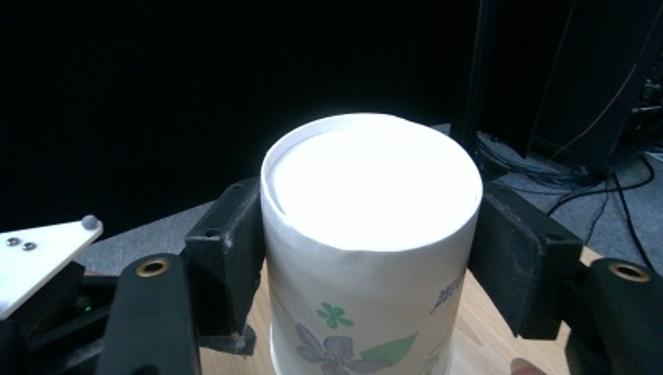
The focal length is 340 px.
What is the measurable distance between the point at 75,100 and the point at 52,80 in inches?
2.42

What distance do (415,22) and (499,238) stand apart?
1294 mm

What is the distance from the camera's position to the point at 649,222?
1.183 metres

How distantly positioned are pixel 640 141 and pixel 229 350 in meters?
1.769

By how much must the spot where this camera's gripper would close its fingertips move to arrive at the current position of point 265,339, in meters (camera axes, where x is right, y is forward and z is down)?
(-0.077, 0.237, 0.151)

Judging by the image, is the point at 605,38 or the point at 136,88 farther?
the point at 605,38

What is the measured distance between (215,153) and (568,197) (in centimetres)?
132.1

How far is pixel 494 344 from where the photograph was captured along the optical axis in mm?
322

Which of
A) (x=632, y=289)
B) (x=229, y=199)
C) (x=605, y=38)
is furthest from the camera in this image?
(x=605, y=38)

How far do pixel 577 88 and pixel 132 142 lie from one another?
1.458m

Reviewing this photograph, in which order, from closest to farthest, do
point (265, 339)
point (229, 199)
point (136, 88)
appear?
point (229, 199) → point (265, 339) → point (136, 88)

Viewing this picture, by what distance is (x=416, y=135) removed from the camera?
10.2 cm

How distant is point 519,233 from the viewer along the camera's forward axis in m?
0.075

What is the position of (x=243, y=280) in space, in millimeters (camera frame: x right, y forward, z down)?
(-20, 79, 22)

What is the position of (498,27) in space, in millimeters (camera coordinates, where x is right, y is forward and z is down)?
(581, 1174, -556)

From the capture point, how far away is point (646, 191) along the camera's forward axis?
131.1 cm

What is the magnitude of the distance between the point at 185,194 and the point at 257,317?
0.877 metres

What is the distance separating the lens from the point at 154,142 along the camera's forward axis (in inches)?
39.28

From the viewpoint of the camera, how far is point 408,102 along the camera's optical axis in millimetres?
1383

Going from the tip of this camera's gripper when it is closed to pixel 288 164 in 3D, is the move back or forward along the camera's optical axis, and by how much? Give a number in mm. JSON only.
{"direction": "back", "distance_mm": 22}

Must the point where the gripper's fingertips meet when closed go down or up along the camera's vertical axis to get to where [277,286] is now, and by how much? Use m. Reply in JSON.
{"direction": "down", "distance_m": 0.019}

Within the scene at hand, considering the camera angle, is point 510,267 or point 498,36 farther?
point 498,36

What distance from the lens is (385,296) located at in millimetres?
72

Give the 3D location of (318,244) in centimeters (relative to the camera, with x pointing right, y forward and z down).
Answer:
(-0.3, 7.0, 1.2)

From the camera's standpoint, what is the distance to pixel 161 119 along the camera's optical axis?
97.6 centimetres

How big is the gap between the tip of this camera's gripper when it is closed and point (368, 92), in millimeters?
1215
